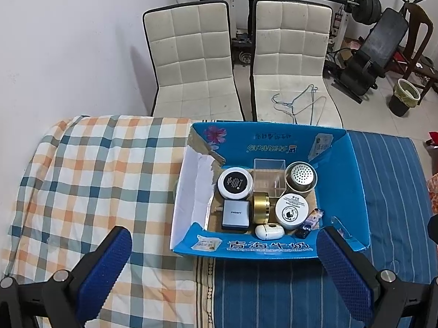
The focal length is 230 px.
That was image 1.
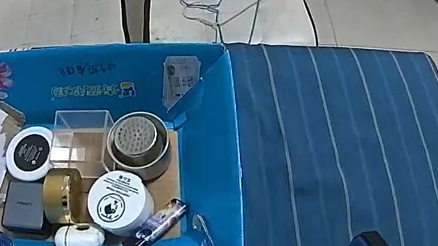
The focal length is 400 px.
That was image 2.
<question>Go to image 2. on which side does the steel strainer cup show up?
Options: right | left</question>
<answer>left</answer>
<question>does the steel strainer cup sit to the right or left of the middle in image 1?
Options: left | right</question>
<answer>right</answer>
